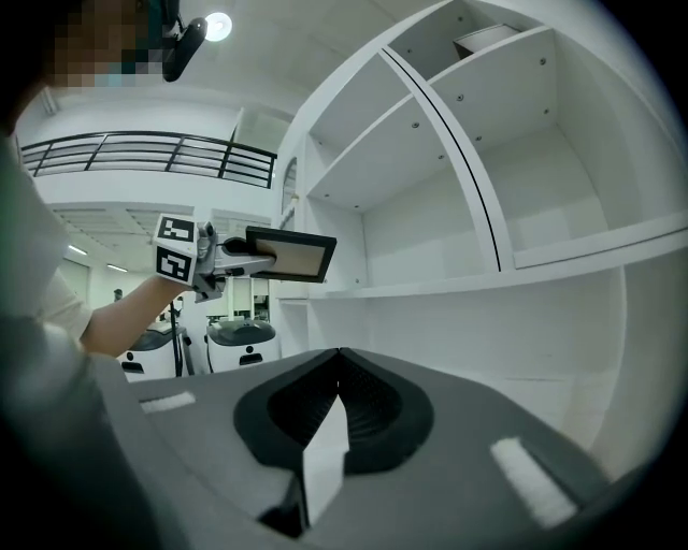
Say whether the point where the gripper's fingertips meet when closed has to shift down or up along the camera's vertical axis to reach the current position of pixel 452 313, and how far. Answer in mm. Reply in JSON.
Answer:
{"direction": "down", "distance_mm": 55}

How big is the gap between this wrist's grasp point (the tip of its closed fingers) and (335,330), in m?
0.388

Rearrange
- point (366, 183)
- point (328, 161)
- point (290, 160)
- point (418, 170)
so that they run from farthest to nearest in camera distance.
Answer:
point (290, 160), point (328, 161), point (366, 183), point (418, 170)

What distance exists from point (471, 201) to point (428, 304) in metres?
0.330

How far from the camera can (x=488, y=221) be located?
130 mm

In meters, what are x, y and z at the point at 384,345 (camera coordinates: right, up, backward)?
(0.144, -0.255, -0.511)

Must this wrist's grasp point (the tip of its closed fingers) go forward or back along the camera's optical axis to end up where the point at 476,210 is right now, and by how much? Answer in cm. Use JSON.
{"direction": "forward", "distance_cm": 3.1}

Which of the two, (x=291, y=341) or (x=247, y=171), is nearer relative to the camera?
(x=291, y=341)

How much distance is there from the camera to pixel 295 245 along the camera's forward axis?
10.59 inches

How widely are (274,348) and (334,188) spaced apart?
120.1 centimetres

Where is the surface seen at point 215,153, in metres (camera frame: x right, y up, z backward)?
(-1.939, 1.799, -1.812)

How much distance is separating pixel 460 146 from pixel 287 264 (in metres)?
0.322

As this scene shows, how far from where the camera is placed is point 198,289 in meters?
0.211

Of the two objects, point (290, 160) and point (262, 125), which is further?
point (262, 125)

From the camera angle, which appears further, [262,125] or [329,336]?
[262,125]

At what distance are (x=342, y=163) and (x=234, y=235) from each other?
29.9cm

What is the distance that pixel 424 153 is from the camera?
1.041 feet

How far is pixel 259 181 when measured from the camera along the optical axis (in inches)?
86.58

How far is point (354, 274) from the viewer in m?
0.554

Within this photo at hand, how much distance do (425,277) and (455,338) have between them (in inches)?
6.96

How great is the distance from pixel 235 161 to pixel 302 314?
271.1 cm

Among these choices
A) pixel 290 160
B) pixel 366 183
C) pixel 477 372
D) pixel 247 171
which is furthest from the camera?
pixel 247 171

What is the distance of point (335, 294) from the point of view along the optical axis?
35.9 centimetres

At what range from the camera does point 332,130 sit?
1.748ft

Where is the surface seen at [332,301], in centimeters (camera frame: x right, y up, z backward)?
(-2.7, -9.5, -48.3)

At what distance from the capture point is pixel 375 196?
0.508 metres

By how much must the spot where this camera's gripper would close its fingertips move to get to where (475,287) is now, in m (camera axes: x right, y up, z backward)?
(0.147, 0.035, -0.036)
